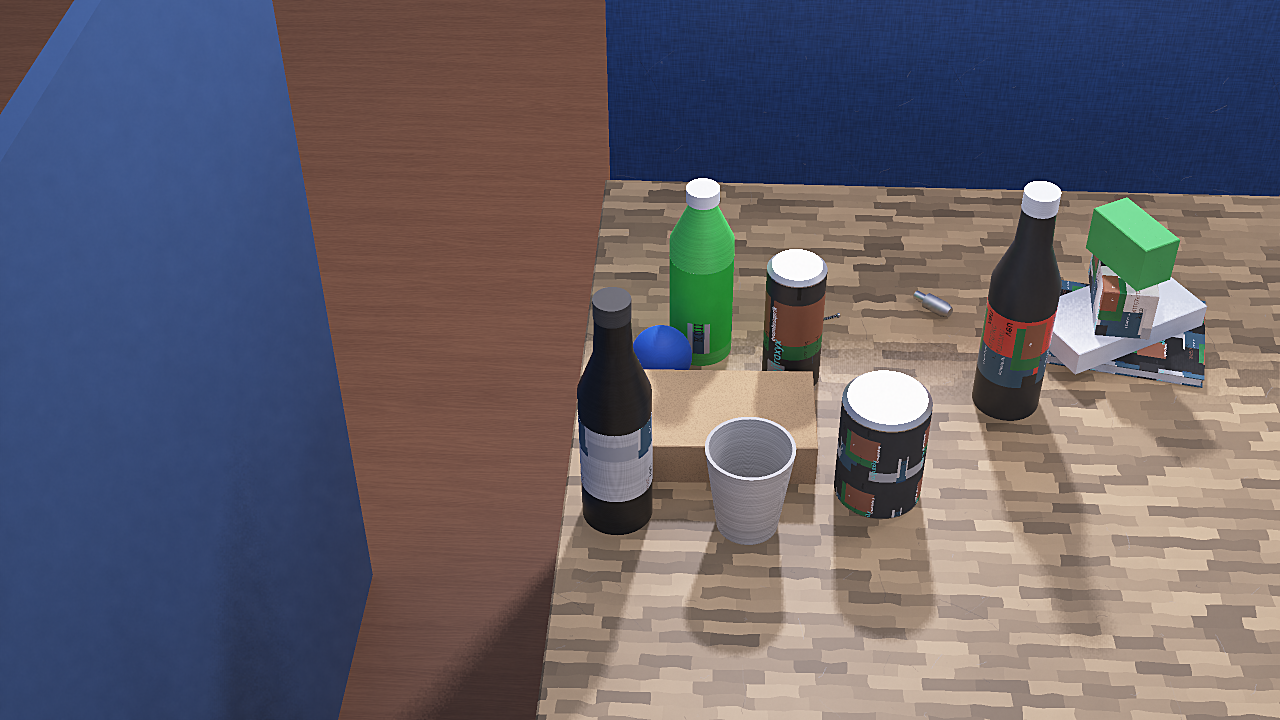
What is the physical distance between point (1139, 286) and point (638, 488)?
49.8 cm

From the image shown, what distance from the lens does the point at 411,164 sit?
2.992m

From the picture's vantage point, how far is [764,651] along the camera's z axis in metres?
1.289

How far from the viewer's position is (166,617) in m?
1.407

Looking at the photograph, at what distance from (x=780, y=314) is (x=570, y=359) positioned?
3.777 feet

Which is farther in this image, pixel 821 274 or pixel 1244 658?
pixel 821 274

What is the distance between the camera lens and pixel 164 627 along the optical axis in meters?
1.403

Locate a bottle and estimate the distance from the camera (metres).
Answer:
(702,274), 1.474 metres

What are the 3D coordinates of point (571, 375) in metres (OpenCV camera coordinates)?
(-0.106, 0.024, 2.549)

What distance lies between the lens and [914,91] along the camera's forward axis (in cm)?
188.4

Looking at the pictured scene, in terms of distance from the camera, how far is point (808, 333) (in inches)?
57.61

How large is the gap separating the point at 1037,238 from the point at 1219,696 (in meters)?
0.392

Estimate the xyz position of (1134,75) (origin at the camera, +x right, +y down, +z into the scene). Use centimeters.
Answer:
(55.7, -32.1, 185.3)

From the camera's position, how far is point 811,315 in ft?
4.760

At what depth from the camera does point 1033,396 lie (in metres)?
1.474

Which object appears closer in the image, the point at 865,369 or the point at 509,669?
the point at 865,369

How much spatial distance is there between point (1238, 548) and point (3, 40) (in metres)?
2.789

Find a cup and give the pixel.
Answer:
(751, 457)

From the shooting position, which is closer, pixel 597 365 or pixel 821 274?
pixel 597 365
